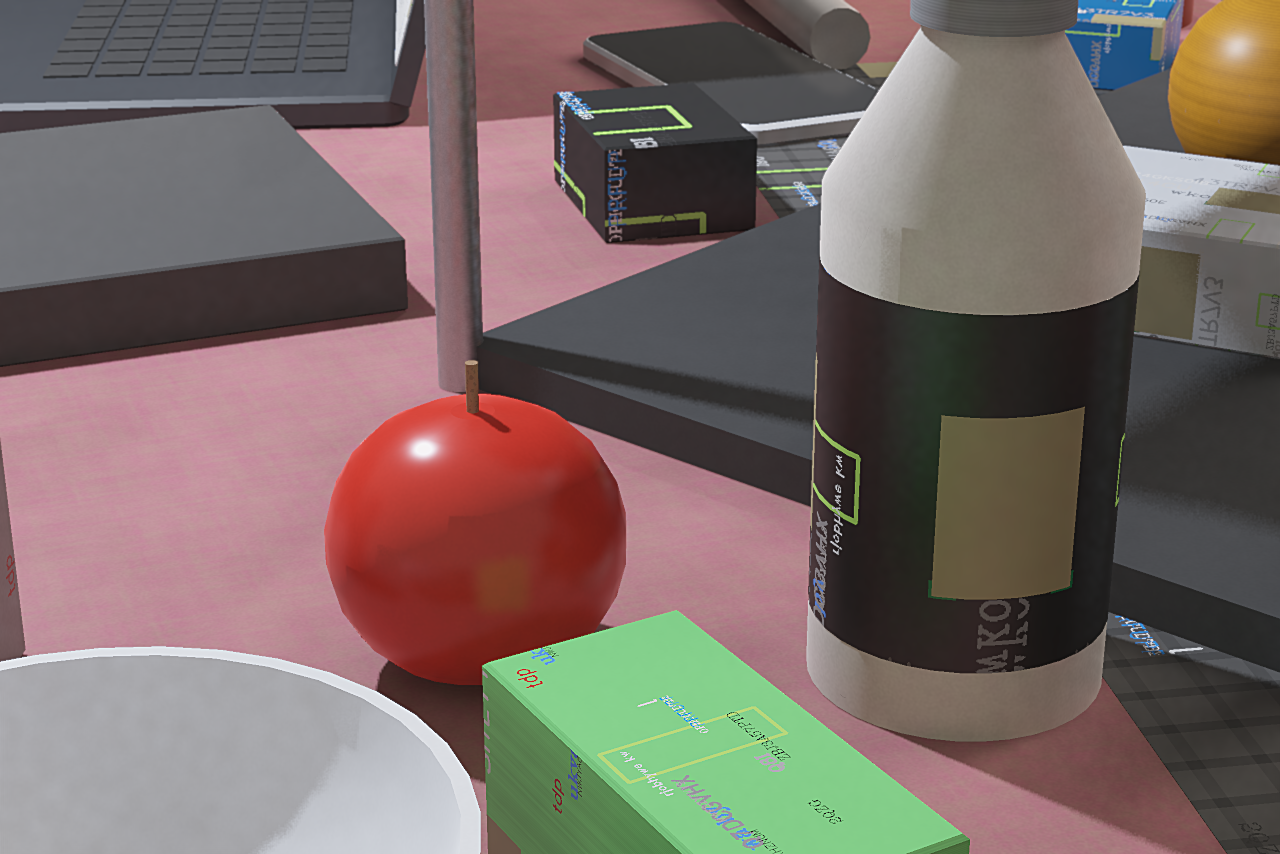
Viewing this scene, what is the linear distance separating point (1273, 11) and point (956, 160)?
323mm

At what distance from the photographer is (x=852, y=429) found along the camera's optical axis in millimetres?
430

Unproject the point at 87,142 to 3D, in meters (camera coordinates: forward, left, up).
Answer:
(0.737, 0.177, 0.091)

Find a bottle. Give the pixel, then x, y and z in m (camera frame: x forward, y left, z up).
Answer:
(972, 382), at (0.413, -0.060, 0.008)

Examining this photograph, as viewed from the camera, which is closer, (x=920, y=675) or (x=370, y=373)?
(x=920, y=675)

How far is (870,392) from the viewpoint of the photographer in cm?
42.3

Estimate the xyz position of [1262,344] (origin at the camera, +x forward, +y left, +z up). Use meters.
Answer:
(0.592, -0.160, 0.021)

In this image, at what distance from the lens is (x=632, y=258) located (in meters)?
0.70

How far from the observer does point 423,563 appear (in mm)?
432

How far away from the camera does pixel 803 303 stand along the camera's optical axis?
630mm

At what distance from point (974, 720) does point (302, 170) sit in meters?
0.34

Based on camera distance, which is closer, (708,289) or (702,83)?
(708,289)

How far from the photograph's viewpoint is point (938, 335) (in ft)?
1.35

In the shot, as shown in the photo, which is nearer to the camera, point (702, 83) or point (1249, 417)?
point (1249, 417)

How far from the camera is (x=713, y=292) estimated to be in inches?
25.13

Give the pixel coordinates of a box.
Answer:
(654, 162)

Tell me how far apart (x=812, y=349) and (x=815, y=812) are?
0.27 metres

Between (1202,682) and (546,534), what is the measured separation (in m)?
0.14

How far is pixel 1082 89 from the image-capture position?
0.41m
